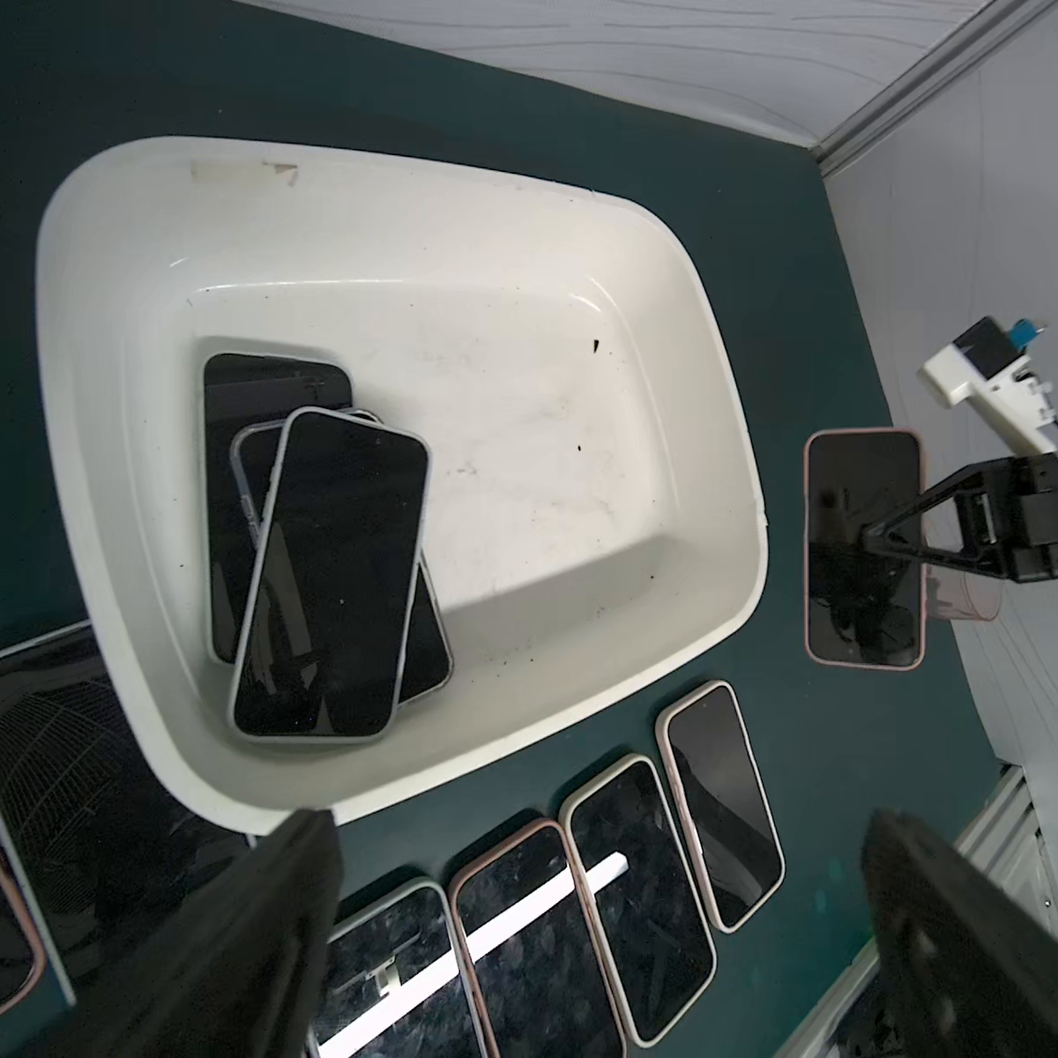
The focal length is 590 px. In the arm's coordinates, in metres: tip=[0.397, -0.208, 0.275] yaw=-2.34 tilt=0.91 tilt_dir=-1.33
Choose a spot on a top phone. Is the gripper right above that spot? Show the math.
Top phone: pixel (323, 633)
Going straight down, the gripper lands at: (336, 742)
Error right in the picture: about -0.011 m
Error up in the picture: about 0.045 m
Picture right, in the arm's axes = (cos(yaw), sin(yaw)) = (cos(-2.34), sin(-2.34)) = (-0.696, -0.718)
Picture up, in the arm's axes = (-sin(yaw), cos(yaw)) = (0.718, -0.696)
Move = error right * picture right + error up * picture up = -0.011 * (-0.696, -0.718) + 0.045 * (0.718, -0.696) = (0.040, -0.023) m
New position = tip + move = (0.397, -0.208) + (0.040, -0.023) = (0.437, -0.231) m
Length of the move = sqrt(0.040^2 + (-0.023)^2) = 0.046 m
Lined up (within 0.02 m)? 0.046 >= 0.02, so no
